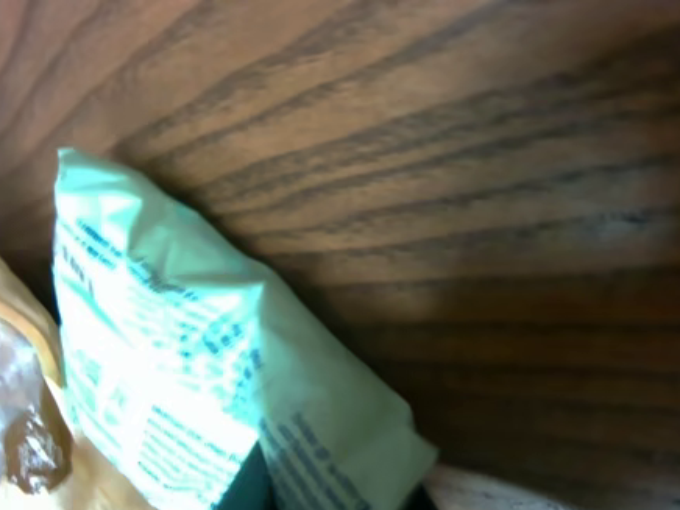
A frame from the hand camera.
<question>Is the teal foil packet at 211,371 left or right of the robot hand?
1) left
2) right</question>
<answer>1) left</answer>
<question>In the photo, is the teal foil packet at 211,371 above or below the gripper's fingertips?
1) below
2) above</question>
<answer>2) above</answer>
